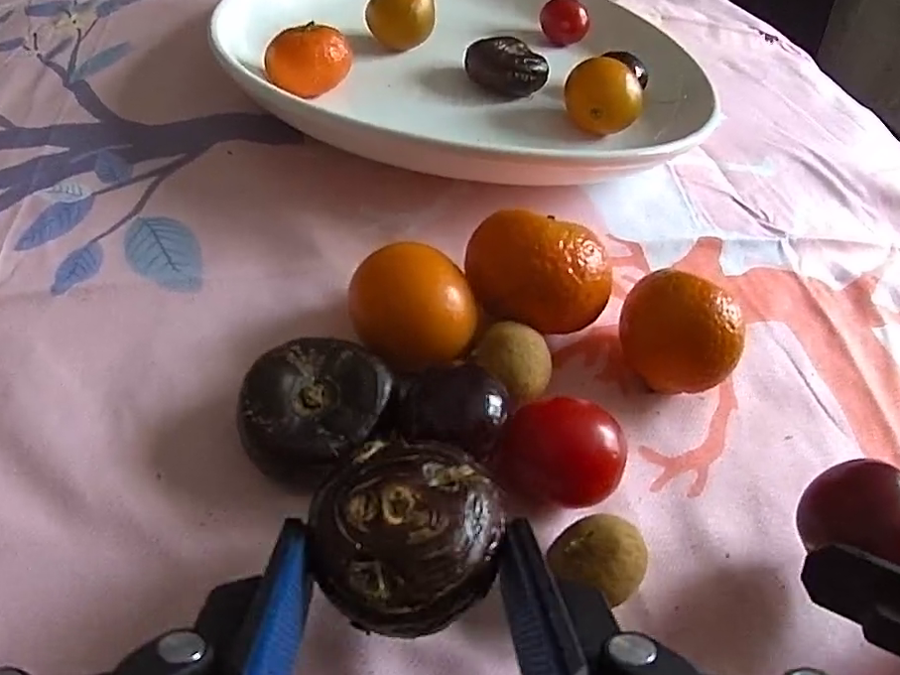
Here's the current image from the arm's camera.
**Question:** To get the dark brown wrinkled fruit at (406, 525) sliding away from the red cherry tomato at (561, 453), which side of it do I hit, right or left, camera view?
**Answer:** right

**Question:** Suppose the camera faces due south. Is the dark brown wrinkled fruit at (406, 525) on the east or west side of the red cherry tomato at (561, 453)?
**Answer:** east

